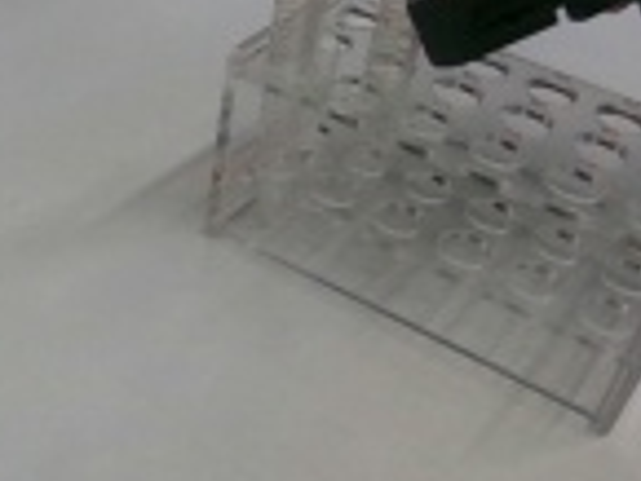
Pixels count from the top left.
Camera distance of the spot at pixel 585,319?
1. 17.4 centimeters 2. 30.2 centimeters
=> 2
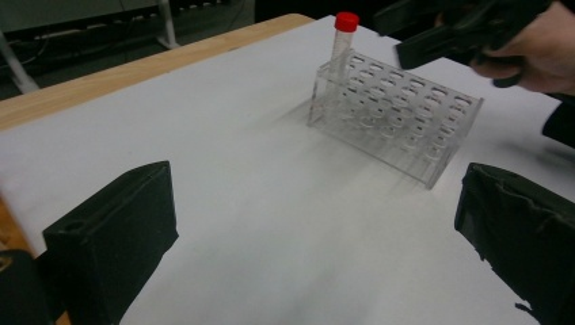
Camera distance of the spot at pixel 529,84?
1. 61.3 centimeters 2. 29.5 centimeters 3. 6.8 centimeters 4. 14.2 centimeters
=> 2
